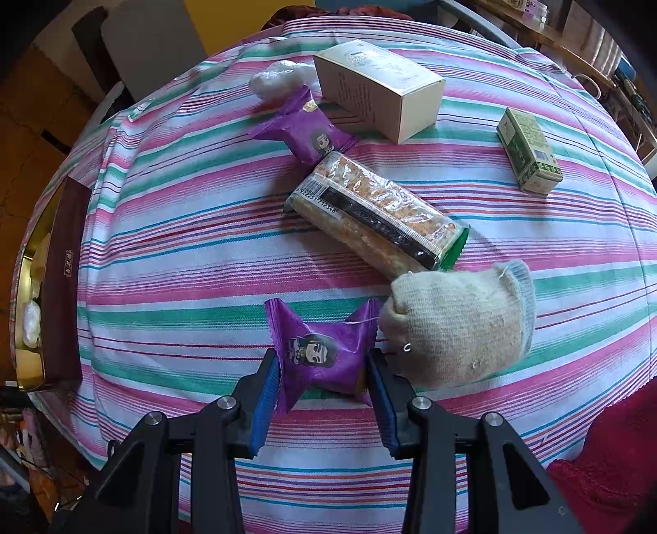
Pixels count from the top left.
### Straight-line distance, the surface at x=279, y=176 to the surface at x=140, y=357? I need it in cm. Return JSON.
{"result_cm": 17.8}

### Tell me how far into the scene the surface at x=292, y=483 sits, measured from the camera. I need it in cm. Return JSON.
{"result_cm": 12.0}

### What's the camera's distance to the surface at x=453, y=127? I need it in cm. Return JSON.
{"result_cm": 16.4}

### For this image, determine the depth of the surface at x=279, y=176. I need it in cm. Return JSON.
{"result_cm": 17.4}

